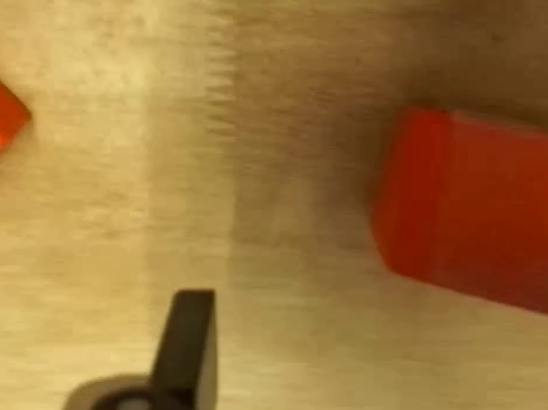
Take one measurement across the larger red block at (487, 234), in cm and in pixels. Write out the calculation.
True span: about 3.2 cm
Opposite edges: (474, 296), (511, 124)
Apparent span = sqrt((511 - 474)^2 + (296 - 124)^2) = 176 px
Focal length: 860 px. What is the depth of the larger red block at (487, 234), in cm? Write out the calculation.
Distance = focal length * true span / apparent span = 860 * 3.2 / 176 = 15.6 cm
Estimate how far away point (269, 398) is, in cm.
22.2
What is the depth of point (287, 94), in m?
0.182
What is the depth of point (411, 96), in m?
0.180
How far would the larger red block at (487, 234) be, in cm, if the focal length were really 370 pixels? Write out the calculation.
Distance = focal length * true span / apparent span = 370 * 3.2 / 176 = 6.7 cm
